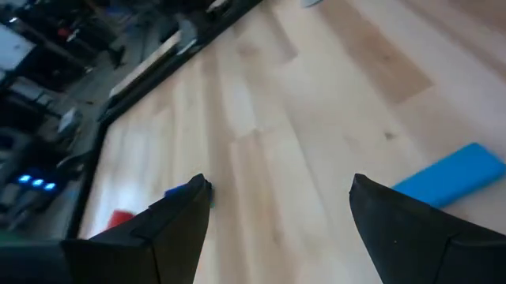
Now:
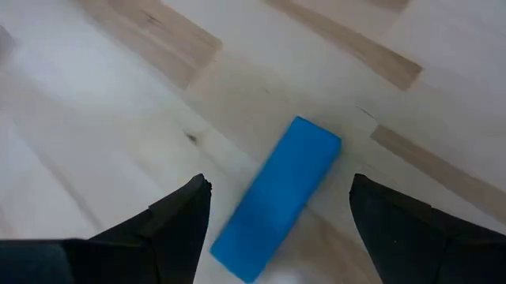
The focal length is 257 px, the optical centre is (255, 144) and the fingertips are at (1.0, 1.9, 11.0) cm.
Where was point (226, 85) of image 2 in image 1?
[427, 111]
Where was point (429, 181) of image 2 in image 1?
out of view
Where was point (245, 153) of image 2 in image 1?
[422, 155]
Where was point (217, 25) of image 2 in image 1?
[437, 72]
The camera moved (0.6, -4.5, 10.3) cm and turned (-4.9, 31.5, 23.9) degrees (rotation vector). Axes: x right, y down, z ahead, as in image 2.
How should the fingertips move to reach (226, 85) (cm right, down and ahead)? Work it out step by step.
Match in image 1: (427, 111)
Lens distortion: small, but there's too little parallax to triangulate reliably
Depth ≈ 14.8 cm
Right of the camera = (x - centre x) * depth / focal length = (226 - 255) * 14.8 / 257 = -1.7 cm
Down from the camera = (y - centre y) * depth / focal length = (85 - 144) * 14.8 / 257 = -3.4 cm
From the fingertips = (right, down, depth) - fingertips = (-1.7, -3.4, 14.8) - (1.0, 1.9, 11.0) = (-2.7, -5.3, 3.8) cm
Between the fingers? no
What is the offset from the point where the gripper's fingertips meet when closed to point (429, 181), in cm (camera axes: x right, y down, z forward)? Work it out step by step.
Match in image 1: out of view, so can't triangulate
Depth ≈ 11.2 cm
Right of the camera = (x - centre x) * depth / focal length = (429 - 255) * 11.2 / 257 = 7.6 cm
Down from the camera = (y - centre y) * depth / focal length = (181 - 144) * 11.2 / 257 = 1.6 cm
From the fingertips = (right, down, depth) - fingertips = (7.6, 1.6, 11.2) - (1.0, 1.9, 11.0) = (6.6, -0.3, 0.2) cm
Between the fingers? no
